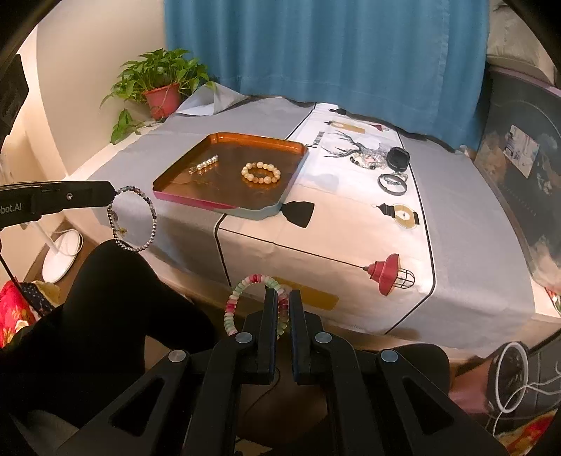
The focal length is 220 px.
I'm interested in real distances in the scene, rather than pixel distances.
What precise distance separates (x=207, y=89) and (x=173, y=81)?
0.146 metres

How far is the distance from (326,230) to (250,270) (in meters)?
0.136

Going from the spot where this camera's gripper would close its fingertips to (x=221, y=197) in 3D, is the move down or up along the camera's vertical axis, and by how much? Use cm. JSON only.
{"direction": "up", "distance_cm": 10.3}

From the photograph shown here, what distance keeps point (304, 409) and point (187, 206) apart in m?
0.673

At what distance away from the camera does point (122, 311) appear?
0.252 metres

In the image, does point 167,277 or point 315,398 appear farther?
point 167,277

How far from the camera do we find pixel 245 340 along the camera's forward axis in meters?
0.076

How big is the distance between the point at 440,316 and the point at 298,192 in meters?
0.323

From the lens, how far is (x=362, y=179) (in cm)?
39.7

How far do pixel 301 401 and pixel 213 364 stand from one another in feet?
2.260

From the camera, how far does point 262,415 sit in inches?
20.06

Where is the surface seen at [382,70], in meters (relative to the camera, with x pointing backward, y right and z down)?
(-0.491, 0.332, -0.545)

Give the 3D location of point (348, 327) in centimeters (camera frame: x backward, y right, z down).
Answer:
(-37.5, 12.9, 17.3)

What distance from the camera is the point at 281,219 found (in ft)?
1.034

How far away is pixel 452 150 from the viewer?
608 mm

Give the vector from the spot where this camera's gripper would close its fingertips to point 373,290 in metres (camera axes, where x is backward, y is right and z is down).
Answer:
(-0.147, 0.127, 0.037)

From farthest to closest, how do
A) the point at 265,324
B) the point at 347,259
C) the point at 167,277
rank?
1. the point at 167,277
2. the point at 347,259
3. the point at 265,324

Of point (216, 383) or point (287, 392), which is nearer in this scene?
point (216, 383)

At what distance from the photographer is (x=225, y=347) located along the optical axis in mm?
71

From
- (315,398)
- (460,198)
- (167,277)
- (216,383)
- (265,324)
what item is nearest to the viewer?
(216,383)

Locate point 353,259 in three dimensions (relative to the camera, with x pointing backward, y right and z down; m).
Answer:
(-0.272, 0.095, 0.029)

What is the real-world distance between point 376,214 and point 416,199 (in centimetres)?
12.4

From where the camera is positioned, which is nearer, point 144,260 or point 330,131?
point 144,260

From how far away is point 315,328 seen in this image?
3.58 inches

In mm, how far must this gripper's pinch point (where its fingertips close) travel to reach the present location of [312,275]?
173

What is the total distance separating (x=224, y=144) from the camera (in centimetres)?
48.4

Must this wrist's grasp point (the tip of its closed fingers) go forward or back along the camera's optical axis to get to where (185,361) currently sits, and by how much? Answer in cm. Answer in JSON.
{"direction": "back", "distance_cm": 6.7}
